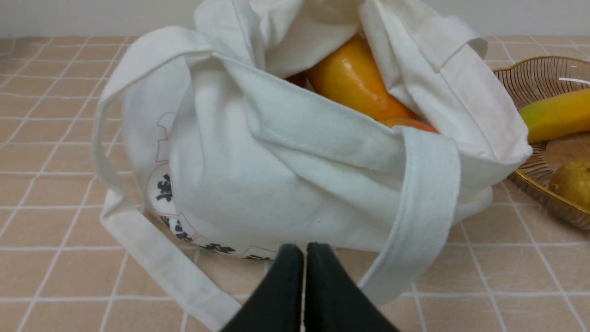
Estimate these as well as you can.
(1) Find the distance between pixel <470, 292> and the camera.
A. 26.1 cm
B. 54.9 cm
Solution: A
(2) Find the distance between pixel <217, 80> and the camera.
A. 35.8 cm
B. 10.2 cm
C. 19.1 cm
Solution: C
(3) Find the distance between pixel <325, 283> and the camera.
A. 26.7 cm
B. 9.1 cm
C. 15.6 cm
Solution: B
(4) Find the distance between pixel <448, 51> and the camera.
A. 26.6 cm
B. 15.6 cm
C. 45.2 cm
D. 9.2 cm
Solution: A
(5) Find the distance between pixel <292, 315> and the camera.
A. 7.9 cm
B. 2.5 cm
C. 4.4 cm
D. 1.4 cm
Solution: A
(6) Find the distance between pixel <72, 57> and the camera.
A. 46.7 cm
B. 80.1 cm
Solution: A
